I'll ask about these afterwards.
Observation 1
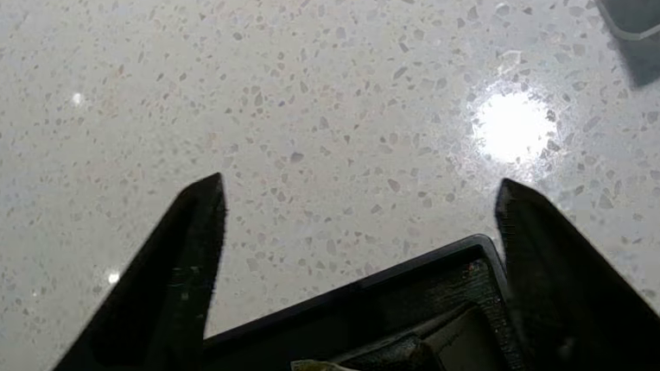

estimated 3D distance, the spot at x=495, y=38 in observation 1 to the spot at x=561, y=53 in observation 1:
2.3 cm
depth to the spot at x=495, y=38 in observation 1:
20.2 cm
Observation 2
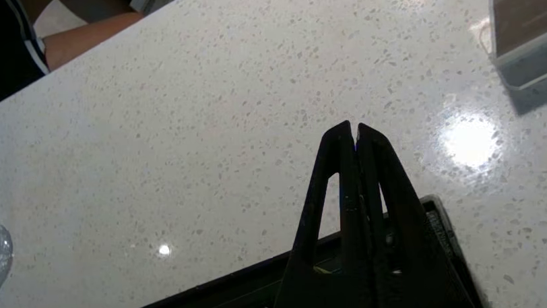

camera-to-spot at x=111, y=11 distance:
123.6 cm
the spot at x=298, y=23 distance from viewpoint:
32.3 cm
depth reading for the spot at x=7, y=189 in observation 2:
44.5 cm
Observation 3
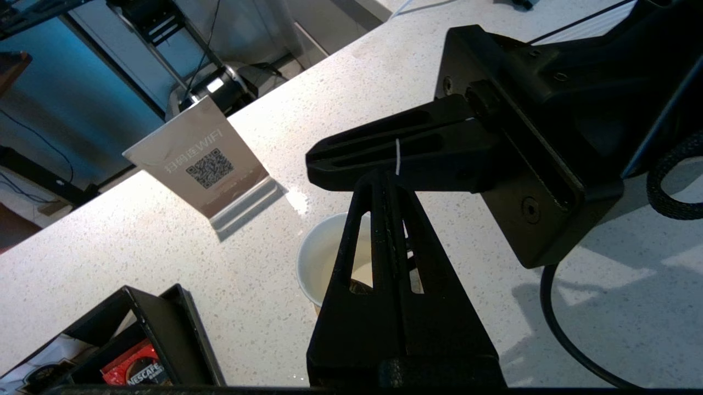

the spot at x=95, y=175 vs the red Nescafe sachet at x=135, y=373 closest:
The red Nescafe sachet at x=135, y=373
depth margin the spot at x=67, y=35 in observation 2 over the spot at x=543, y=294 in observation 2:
66.2 cm
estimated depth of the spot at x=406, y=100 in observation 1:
21.0 cm
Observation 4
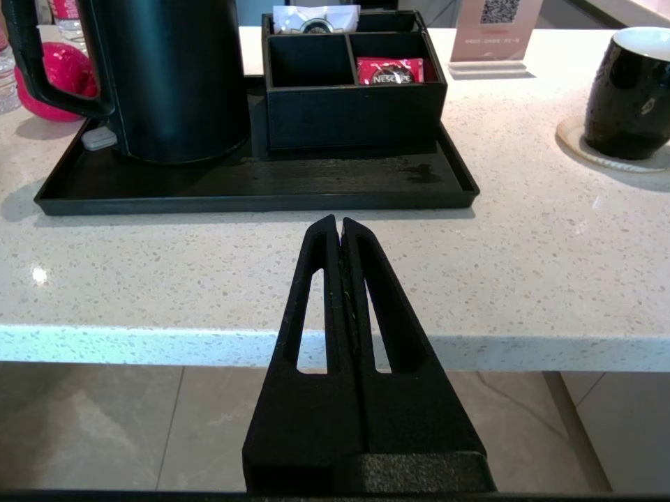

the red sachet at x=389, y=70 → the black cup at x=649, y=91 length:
22.5 cm
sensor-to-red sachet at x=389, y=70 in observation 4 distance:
45.9 cm
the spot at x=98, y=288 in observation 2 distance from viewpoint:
36.9 cm
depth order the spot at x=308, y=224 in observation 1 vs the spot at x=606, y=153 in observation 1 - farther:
The spot at x=308, y=224 in observation 1
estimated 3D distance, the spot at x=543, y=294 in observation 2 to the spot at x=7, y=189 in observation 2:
46.3 cm
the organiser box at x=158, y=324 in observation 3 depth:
34.3 cm
